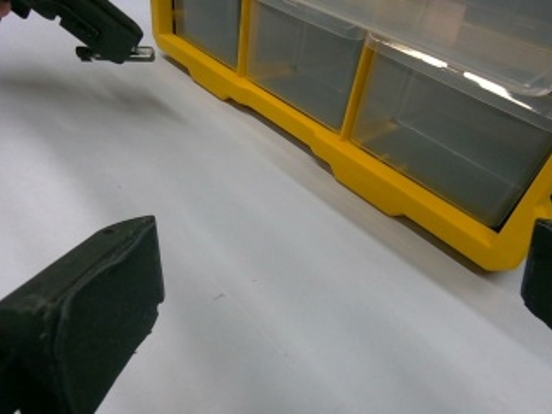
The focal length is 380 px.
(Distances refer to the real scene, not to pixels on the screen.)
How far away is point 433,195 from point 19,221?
22.7cm

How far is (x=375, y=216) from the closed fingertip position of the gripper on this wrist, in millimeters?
138

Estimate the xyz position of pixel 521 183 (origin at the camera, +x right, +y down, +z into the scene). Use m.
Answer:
(0.127, -0.012, 0.181)

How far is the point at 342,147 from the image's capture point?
0.837 feet

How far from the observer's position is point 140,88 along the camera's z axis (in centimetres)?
34.1

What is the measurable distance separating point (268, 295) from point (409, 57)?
15.0 centimetres

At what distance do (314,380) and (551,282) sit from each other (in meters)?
0.101

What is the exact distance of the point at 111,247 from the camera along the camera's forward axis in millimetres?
77

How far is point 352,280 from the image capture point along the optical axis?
195 millimetres

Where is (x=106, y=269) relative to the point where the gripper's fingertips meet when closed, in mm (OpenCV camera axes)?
(-50, 5, -41)

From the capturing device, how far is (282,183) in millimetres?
256

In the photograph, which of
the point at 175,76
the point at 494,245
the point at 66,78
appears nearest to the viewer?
the point at 494,245

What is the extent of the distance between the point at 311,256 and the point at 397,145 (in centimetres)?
9.2

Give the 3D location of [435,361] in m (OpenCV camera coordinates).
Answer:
(0.072, 0.070, 0.163)

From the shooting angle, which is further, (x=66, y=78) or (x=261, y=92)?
(x=66, y=78)

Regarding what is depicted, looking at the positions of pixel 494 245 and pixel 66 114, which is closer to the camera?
pixel 494 245

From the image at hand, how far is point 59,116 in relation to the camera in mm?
285

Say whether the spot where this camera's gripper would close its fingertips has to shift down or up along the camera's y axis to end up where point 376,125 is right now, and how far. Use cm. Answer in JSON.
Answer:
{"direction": "up", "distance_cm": 6.0}

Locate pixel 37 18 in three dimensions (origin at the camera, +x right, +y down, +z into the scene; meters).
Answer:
(-0.265, -0.211, 0.442)

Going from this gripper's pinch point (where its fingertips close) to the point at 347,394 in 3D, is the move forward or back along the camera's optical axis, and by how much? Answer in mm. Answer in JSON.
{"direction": "forward", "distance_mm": 36}

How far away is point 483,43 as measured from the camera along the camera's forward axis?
13.9cm

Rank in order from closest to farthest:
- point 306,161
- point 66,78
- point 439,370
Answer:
1. point 439,370
2. point 306,161
3. point 66,78

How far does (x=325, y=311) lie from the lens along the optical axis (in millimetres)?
178

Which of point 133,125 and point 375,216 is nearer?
point 375,216

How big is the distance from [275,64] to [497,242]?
0.671 ft

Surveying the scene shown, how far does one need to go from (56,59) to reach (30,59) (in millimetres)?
19

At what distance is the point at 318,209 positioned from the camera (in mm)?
239
